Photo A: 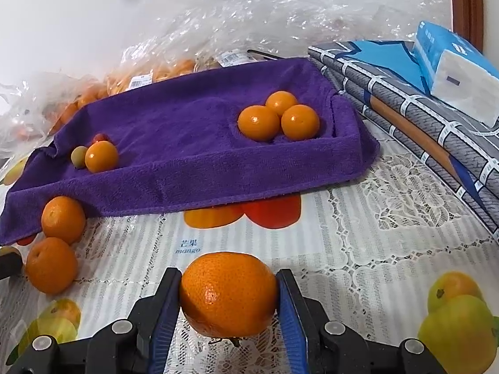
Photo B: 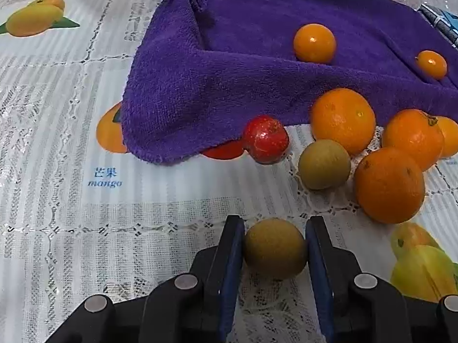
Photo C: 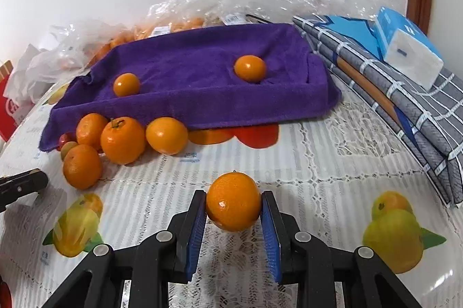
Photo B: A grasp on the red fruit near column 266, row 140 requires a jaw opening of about 0.024m.
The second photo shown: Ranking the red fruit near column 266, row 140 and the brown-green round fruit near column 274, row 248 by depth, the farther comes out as the red fruit.
